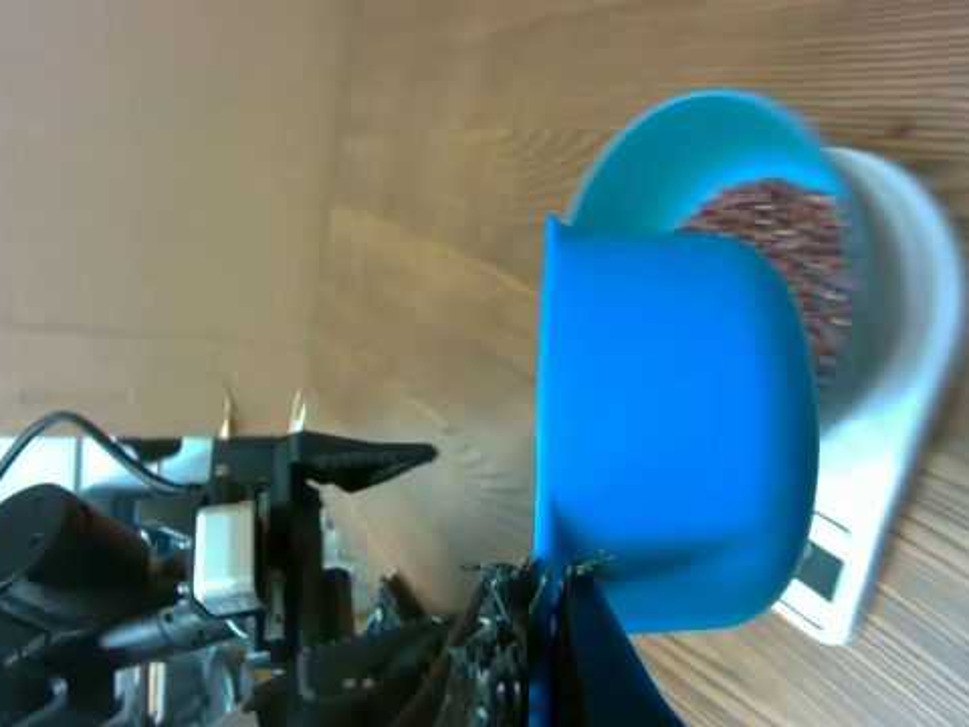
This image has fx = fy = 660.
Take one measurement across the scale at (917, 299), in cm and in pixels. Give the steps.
Actual size ≈ 20.8 cm
Edges: (851, 636), (908, 175)
Size in pixels = √((908 - 851)² + (636 - 175)²) = 465 px
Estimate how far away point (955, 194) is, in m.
0.279
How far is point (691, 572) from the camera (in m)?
0.103
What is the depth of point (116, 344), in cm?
88.0
